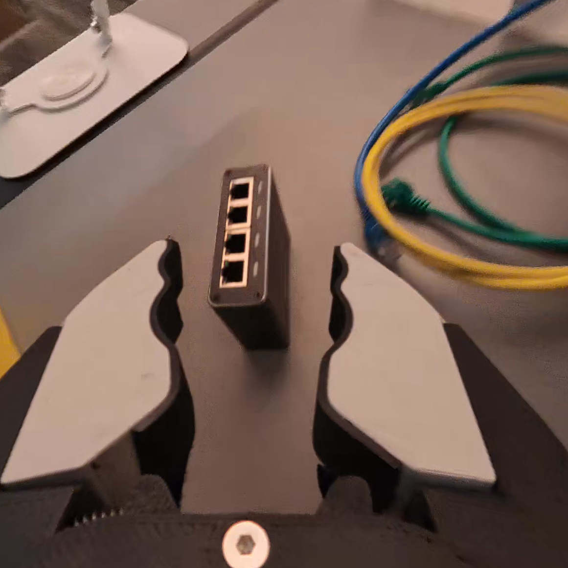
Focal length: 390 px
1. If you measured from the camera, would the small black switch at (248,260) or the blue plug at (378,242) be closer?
small black switch
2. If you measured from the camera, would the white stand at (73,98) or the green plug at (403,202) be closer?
green plug
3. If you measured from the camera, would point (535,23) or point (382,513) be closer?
point (382,513)
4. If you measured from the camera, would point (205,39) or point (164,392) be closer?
point (164,392)
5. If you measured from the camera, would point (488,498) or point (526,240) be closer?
point (488,498)
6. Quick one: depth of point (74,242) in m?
0.293
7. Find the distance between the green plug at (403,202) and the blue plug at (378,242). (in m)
0.035
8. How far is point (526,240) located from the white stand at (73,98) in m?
0.407
